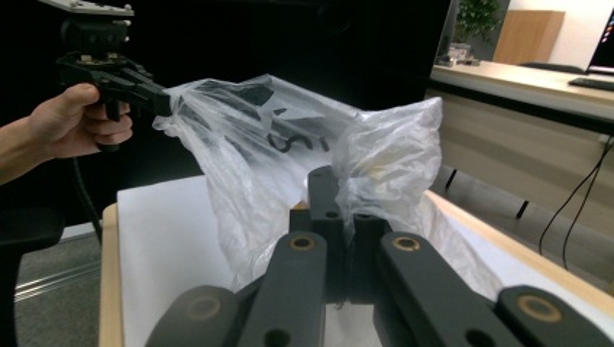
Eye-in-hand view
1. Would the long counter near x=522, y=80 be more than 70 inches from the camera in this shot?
Nope.
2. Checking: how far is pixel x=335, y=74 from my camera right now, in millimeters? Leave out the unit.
1637
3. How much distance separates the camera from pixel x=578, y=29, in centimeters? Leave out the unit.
311.6
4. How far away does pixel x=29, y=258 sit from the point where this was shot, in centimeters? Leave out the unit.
136.7
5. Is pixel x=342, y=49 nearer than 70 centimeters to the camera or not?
Nope.
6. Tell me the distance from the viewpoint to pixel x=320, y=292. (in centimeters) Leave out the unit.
5.5
